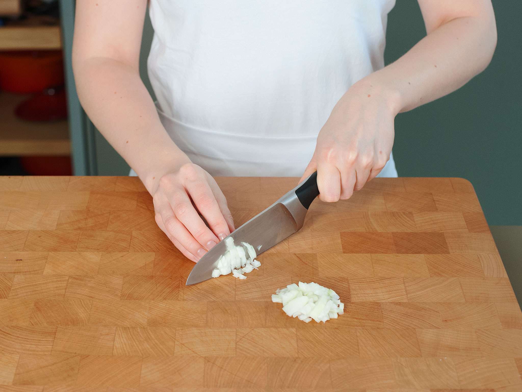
the chef's knife depth estimate = 897 mm
distance camera to the point at column 333, row 260 = 897 mm
camera depth of the point at column 272, row 122 = 1108 mm
depth reading for the point at column 416, row 263 = 892 mm
depth to the point at column 262, row 142 = 1110 mm
distance the chef's knife at column 263, row 227 to the point at column 416, row 263 = 188 mm
